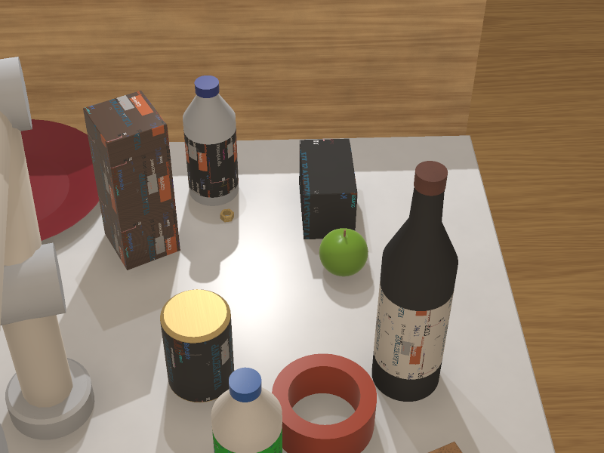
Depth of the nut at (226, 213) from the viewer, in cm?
132
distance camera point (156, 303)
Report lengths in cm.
121
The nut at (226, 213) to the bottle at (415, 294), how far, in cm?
40
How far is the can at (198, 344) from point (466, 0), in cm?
64
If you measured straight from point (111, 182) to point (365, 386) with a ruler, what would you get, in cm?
37
